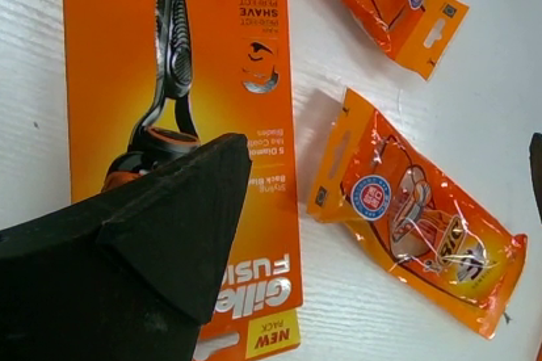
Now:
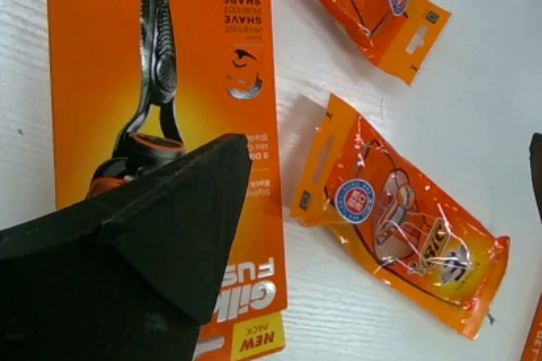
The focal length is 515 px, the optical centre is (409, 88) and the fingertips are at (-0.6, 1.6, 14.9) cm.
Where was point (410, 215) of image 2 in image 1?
[426, 213]
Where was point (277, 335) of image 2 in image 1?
[292, 332]
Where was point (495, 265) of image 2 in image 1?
[512, 264]
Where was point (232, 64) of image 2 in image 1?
[248, 58]
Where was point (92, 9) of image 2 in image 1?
[107, 1]
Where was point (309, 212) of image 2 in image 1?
[324, 208]
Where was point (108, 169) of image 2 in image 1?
[123, 164]
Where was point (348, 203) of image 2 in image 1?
[364, 200]
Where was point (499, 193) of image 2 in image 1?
[516, 191]
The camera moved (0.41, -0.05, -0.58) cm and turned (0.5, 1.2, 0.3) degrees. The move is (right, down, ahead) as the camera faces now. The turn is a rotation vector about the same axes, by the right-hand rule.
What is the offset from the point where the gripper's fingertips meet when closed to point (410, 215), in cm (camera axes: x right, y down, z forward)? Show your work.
Match in image 1: (426, 213)
Lens distortion: small
Corrected for the turn = (426, 213) rotated by (-0.5, -1.2, -0.3) degrees = (416, 218)
Shift in x = 416 − 410 = 6 px, too small to triangulate
Depth by eye ≈ 32.4 cm
Right of the camera = (x − centre x) × depth ÷ focal length = (410 − 409) × 32.4 ÷ 515 = 0.1 cm
Down from the camera = (y − centre y) × depth ÷ focal length = (215 − 88) × 32.4 ÷ 515 = 8.0 cm
From the fingertips = (right, down, depth) − fingertips = (0.1, 8.0, 32.4) − (-0.6, 1.6, 14.9) = (0.7, 6.4, 17.5) cm
Would the fingertips close on that exact spot? no
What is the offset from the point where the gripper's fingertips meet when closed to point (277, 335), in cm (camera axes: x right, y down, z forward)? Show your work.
Match in image 1: (292, 332)
Lens distortion: small
Corrected for the turn = (292, 332) rotated by (-0.5, -1.2, -0.3) degrees = (281, 339)
Shift in x = 281 − 277 = 4 px, too small to triangulate
Depth by eye ≈ 26.9 cm
Right of the camera = (x − centre x) × depth ÷ focal length = (277 − 409) × 26.9 ÷ 515 = -6.9 cm
Down from the camera = (y − centre y) × depth ÷ focal length = (335 − 88) × 26.9 ÷ 515 = 12.9 cm
From the fingertips = (right, down, depth) − fingertips = (-6.9, 12.9, 26.9) − (-0.6, 1.6, 14.9) = (-6.3, 11.3, 12.0) cm
Would the fingertips close on that exact spot? no
